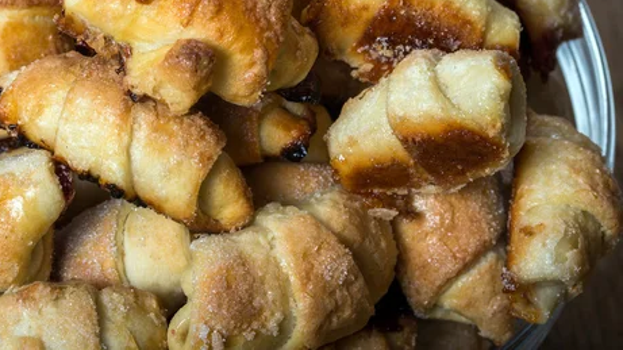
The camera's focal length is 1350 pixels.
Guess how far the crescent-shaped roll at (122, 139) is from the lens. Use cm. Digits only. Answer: 33.3
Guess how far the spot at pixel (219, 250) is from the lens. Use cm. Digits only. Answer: 33.6
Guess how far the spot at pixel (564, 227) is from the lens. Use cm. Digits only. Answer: 34.8
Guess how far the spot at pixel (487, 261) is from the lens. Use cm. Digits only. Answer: 36.8
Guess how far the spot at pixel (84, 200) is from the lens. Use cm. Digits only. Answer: 38.0
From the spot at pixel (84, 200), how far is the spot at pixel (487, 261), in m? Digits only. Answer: 0.112
